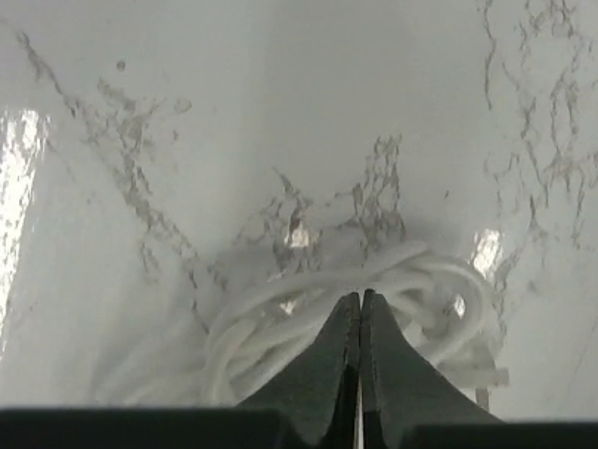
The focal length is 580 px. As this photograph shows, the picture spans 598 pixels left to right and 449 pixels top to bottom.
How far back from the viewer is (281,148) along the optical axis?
24.1 centimetres

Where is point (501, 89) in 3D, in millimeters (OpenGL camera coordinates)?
(92, 62, -256)

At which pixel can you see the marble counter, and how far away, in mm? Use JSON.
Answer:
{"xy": [256, 14], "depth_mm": 226}

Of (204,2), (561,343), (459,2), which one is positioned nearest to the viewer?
(204,2)

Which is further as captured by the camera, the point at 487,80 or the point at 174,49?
the point at 487,80

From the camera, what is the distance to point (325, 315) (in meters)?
0.234

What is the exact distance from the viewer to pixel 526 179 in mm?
270

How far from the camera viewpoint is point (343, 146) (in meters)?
0.247

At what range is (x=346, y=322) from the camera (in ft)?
0.392

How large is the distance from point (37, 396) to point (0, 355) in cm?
2.3

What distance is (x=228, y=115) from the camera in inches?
9.20

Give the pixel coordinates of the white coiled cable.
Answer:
(436, 288)

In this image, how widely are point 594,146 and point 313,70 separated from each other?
0.148 m

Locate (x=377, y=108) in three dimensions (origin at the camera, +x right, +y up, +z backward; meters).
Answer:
(0.034, 0.049, -0.246)

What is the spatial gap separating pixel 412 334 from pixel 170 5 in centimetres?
16.5

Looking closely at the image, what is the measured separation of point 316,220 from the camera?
9.94 inches

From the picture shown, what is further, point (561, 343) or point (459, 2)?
point (561, 343)

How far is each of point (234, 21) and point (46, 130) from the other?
80mm

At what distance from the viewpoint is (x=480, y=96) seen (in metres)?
0.255
